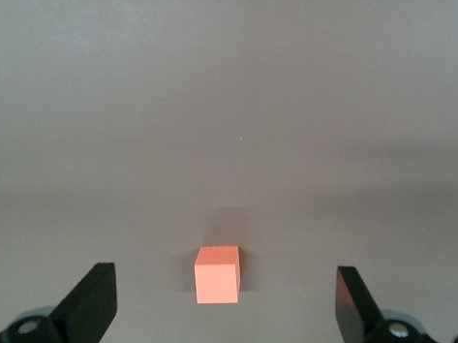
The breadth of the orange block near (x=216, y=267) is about 0.066 metres.
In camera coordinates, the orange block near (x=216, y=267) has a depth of 0.550 metres.
